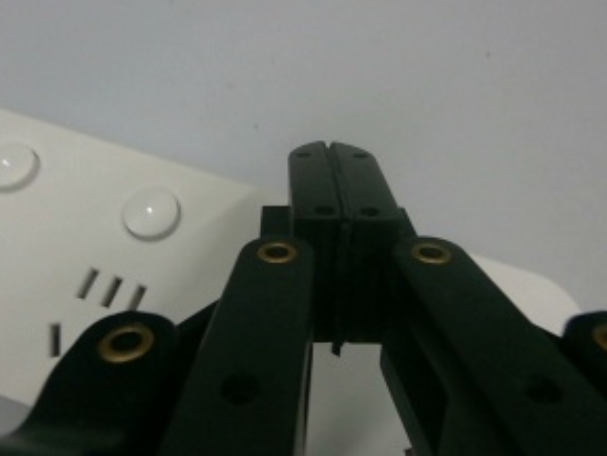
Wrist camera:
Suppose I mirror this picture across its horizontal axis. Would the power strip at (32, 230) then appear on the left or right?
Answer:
Left.
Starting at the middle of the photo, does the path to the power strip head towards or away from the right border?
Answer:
Away from.
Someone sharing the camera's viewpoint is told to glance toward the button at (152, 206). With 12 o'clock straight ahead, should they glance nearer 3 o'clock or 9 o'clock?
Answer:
9 o'clock.
